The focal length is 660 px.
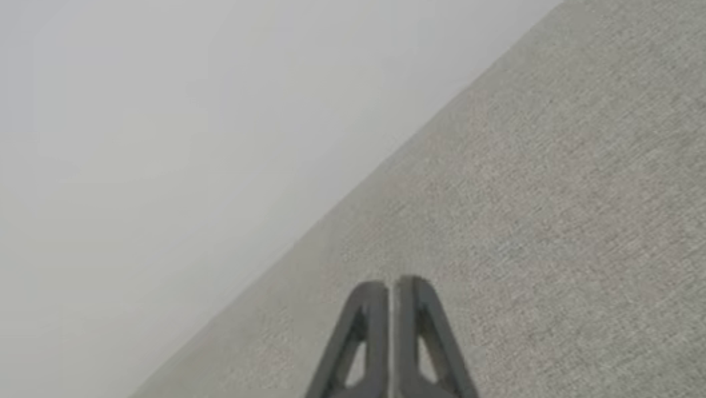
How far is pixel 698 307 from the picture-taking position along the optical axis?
19.2cm

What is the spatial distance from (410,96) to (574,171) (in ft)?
0.95

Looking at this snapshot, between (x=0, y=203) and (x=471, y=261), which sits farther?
(x=0, y=203)

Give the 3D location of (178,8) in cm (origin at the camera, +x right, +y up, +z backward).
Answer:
(-13.0, 14.2, -49.8)

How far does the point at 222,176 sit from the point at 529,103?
305 millimetres

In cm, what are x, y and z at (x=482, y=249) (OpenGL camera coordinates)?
(5.6, -2.2, -28.5)

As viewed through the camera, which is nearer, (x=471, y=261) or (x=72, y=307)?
(x=471, y=261)

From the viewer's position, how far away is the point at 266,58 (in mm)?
522

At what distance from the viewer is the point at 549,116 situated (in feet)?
1.02

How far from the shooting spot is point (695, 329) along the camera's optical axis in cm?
18.9

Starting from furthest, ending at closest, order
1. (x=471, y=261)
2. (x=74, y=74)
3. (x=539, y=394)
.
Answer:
(x=74, y=74)
(x=471, y=261)
(x=539, y=394)

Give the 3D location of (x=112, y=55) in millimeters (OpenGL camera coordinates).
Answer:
(-181, 109, -508)

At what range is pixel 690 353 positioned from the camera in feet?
0.61

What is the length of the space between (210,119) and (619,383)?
1.353 feet

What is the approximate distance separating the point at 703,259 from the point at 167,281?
49.6 cm

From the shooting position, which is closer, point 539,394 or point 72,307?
point 539,394

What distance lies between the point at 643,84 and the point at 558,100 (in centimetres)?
5.0

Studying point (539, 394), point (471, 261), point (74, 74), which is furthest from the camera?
point (74, 74)

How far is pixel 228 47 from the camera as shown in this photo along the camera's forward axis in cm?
51.5

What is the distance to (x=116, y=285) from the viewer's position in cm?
60.9

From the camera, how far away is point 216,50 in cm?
51.4

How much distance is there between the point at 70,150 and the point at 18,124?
42 millimetres

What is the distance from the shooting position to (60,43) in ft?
1.64
